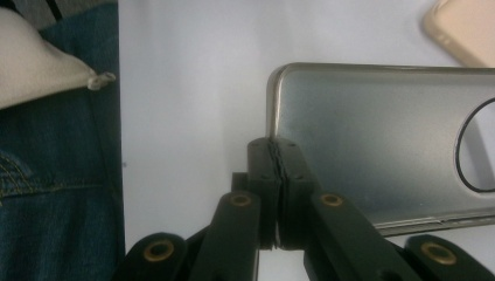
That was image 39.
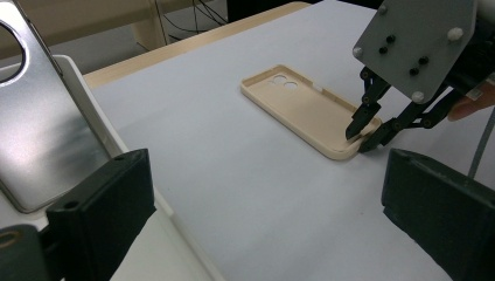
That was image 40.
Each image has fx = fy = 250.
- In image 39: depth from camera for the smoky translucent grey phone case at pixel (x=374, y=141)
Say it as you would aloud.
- One hundred twelve millimetres.
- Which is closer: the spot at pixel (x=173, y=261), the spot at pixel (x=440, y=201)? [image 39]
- The spot at pixel (x=173, y=261).
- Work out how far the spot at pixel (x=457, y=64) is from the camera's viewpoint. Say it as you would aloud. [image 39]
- One hundred eighty-three millimetres.
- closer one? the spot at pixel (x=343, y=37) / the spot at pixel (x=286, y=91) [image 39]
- The spot at pixel (x=286, y=91).
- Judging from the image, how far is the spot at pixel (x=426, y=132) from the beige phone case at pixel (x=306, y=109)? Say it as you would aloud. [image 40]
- One hundred thirty-two millimetres.
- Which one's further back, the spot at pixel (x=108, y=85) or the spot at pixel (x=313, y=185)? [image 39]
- The spot at pixel (x=108, y=85).
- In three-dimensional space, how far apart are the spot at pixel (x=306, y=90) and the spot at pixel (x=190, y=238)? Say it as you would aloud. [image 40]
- Two hundred thirty-four millimetres.
